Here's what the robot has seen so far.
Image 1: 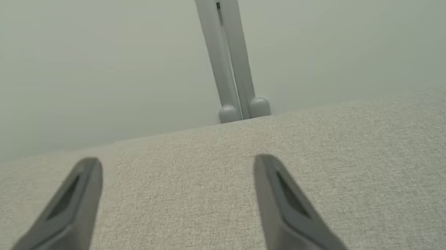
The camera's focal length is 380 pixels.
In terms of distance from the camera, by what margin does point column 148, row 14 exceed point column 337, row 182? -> About 29.6 centimetres
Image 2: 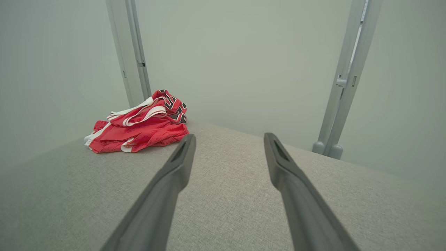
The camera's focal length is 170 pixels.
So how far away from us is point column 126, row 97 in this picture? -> About 85.6 centimetres
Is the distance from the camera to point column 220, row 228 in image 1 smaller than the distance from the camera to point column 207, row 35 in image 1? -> Yes
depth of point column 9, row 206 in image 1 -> About 38.9 centimetres
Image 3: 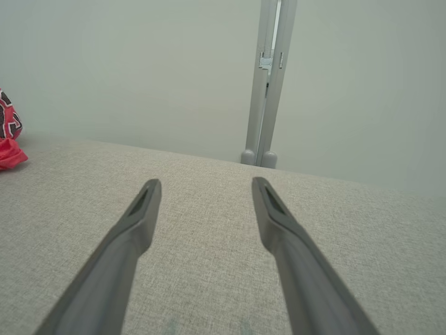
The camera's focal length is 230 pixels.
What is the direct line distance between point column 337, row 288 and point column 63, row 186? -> About 31.0 centimetres
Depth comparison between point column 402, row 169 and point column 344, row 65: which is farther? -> Point column 402, row 169
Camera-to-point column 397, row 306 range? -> About 18.1 centimetres
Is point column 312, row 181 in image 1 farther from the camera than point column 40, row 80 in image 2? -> No
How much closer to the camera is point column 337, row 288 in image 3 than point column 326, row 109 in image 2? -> 52.6 centimetres
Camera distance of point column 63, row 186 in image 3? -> About 26.8 centimetres
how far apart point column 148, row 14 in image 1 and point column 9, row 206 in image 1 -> About 37.3 centimetres
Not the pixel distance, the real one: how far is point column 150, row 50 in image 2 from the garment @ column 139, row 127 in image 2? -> About 57.9 centimetres
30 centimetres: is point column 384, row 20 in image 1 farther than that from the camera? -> Yes
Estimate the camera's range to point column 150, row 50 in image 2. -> About 83.1 centimetres
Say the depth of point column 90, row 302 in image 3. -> About 5.4 centimetres
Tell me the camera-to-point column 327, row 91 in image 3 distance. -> About 55.8 centimetres
